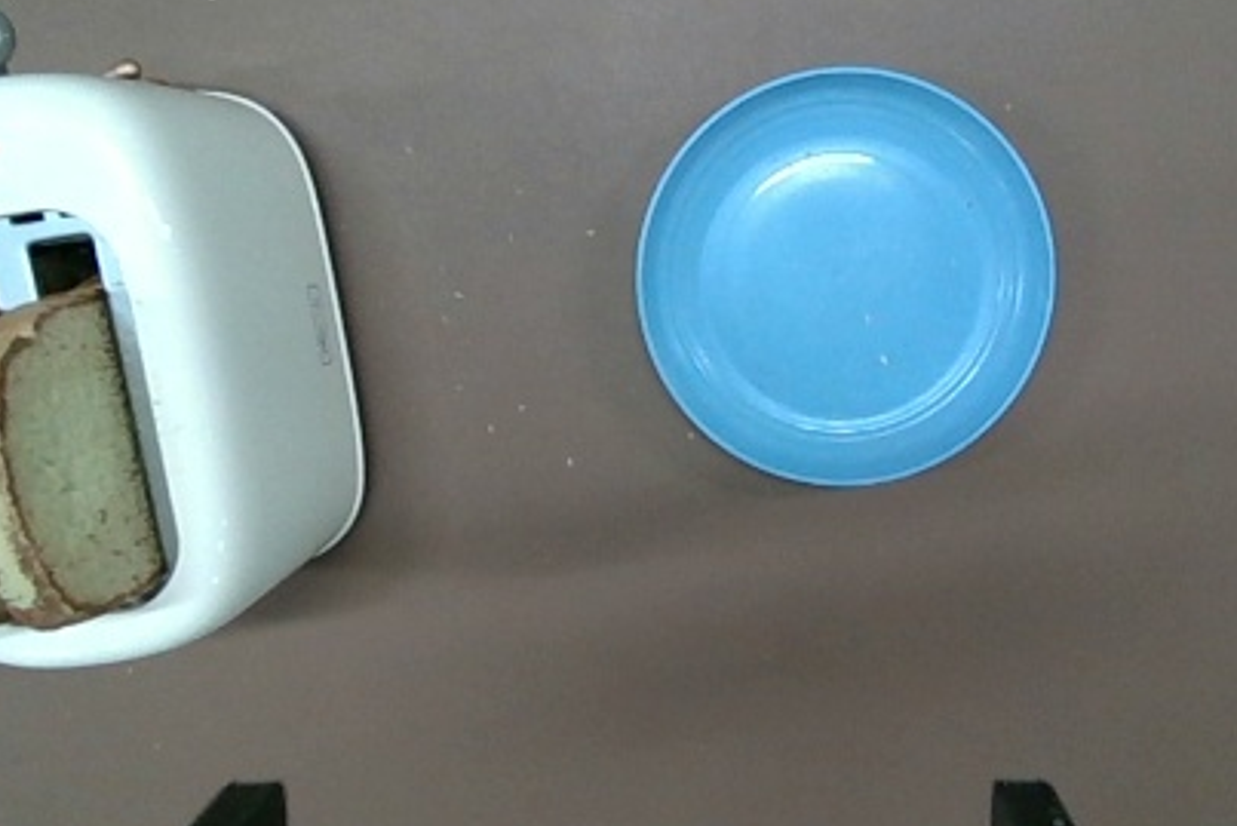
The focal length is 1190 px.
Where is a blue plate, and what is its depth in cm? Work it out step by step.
Pixel: (848, 253)
Edge pixels: (639, 276), (1054, 276)
Span in the image = 1054 − 639 = 415 px
Actual span ≈ 19.7 cm
Distance = focal length × actual span / span in the image = 1190 × 19.7 / 415 = 56.5 cm
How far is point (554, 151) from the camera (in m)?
0.581
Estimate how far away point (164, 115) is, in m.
0.455
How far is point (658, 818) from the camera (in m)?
0.625
